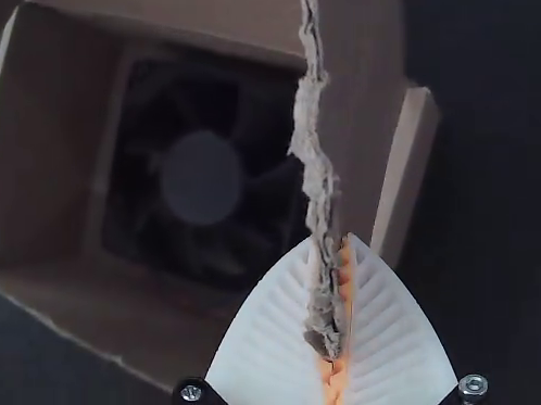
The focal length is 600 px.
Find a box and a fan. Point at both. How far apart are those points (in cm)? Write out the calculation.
Box: pixel (36, 156), depth: about 25.3 cm
Fan: pixel (200, 178), depth: about 26.4 cm
Difference across the image: about 8.2 cm
Depth difference = 26.4 - 25.3 = 1.1 cm
Total distance = sqrt(difference across the image^2 + depth difference^2) = sqrt(8.2^2 + 1.1^2) = 8.3 cm
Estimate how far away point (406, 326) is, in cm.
11.5
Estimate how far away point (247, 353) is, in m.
0.112
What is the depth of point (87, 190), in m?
0.301
